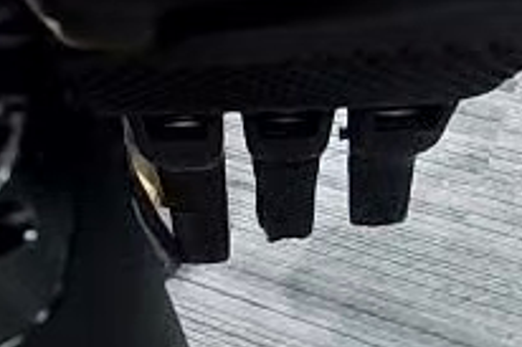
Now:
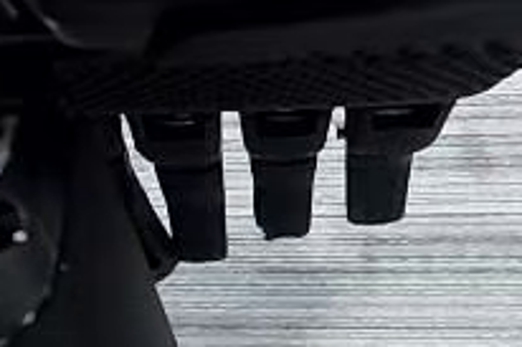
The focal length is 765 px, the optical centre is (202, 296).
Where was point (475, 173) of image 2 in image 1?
out of view
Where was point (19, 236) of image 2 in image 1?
on the gripper
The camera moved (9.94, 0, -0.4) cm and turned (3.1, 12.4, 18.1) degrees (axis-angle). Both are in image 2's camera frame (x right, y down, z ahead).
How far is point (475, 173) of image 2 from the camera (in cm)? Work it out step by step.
In image 1: out of view, so can't triangulate
Estimated depth ≈ 62.8 cm
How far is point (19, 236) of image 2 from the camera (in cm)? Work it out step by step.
In image 1: it moves with the camera, so can't triangulate
Estimated depth ≈ 5.7 cm
